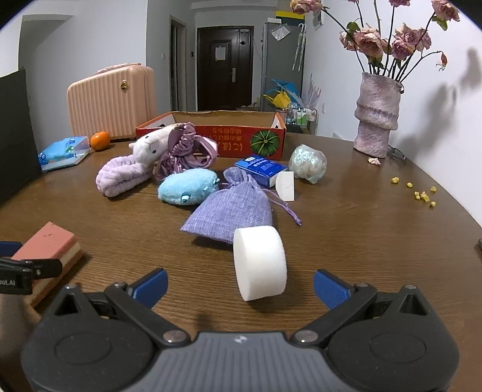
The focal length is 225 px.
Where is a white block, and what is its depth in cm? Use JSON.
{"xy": [286, 185], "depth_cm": 32.4}
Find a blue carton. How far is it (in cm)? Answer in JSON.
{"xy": [260, 168], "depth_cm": 35.8}
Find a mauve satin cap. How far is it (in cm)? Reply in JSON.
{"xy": [183, 151], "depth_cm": 33.3}
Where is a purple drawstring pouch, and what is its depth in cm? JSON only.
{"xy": [232, 207], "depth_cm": 24.3}
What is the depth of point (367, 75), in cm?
44.9
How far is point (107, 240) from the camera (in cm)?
24.2
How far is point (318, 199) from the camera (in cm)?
33.5
